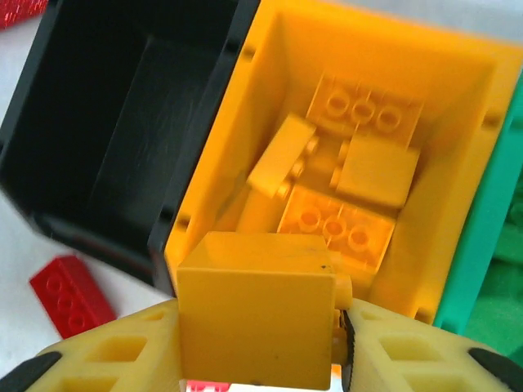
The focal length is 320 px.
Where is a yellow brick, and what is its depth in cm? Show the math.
Position in the image: (257, 306)
Opposite edges: (179, 303), (335, 314)
Size in pixels = √((335 - 179)² + (314 - 303)²) = 156 px
True size ≈ 3.7 cm
Depth = focal length × true size / size in pixels = 320 × 3.7 / 156 = 7.6 cm
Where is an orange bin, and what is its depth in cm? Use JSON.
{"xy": [462, 122], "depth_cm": 15.0}
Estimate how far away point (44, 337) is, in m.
0.256
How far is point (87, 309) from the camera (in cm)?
22.5
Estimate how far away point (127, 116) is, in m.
0.253
